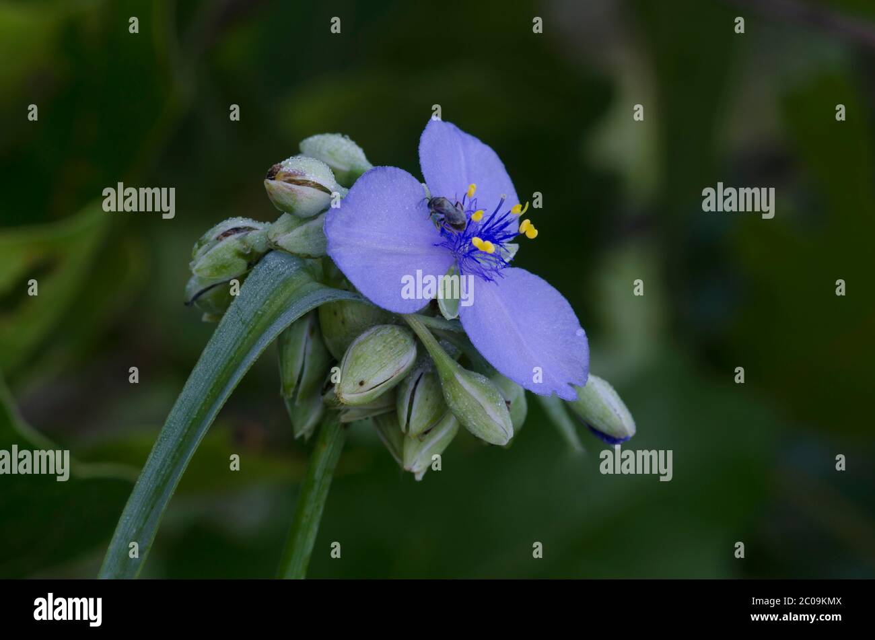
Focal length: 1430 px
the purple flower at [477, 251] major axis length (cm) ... 3
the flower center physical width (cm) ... 1
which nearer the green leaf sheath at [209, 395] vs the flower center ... green leaf sheath
